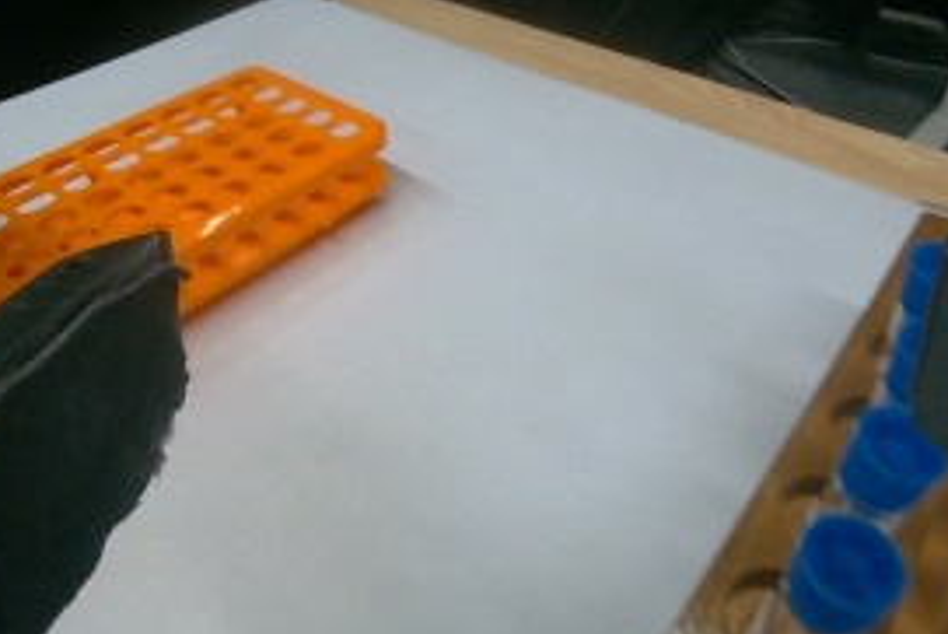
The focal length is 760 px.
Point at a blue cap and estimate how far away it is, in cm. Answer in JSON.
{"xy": [848, 572], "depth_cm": 12.4}
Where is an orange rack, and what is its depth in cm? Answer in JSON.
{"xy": [239, 166], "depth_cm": 37.5}
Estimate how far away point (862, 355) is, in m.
0.21
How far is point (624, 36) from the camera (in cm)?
167.0
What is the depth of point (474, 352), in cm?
33.5
